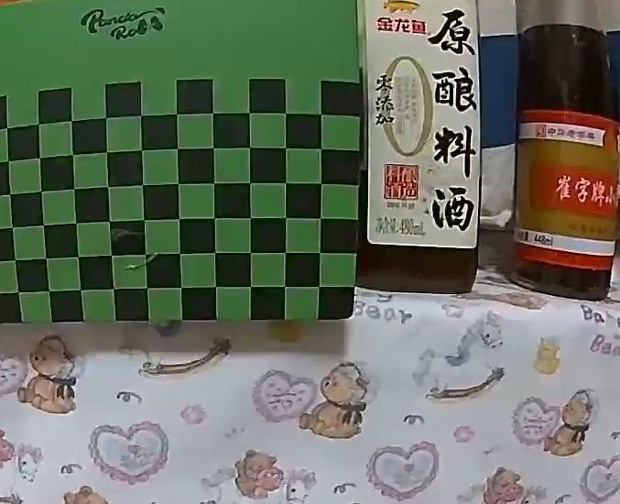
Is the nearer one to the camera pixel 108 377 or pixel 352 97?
pixel 352 97

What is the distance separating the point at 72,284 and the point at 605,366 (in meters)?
0.260

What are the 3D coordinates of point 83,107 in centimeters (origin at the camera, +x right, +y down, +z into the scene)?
(-8.1, -5.7, 19.3)

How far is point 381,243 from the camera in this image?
0.900 ft

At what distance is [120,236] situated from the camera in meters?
0.203

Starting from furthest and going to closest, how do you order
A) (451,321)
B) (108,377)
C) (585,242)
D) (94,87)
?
(585,242) → (451,321) → (108,377) → (94,87)

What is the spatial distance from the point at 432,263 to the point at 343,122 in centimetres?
9.9

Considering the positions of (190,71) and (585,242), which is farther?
(585,242)

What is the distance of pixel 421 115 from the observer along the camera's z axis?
26.6cm

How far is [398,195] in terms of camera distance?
0.889ft

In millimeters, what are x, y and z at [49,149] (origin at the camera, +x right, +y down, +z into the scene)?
(-95, -42, 194)

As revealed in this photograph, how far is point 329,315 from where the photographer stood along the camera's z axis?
0.721 ft

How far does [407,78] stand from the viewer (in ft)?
0.864

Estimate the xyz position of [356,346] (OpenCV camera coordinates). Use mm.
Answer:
(21, 41, 245)

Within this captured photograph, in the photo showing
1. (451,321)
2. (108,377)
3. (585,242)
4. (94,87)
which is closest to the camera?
(94,87)

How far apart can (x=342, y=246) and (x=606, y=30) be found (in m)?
0.261

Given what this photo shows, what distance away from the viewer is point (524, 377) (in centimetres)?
25.9

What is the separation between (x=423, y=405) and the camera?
0.834 ft

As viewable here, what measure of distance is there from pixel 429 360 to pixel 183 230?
0.411 ft

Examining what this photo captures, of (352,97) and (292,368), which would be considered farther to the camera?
(292,368)

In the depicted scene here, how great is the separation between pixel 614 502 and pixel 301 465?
0.658 ft

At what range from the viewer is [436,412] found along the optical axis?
25.5cm

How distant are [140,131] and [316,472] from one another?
171mm
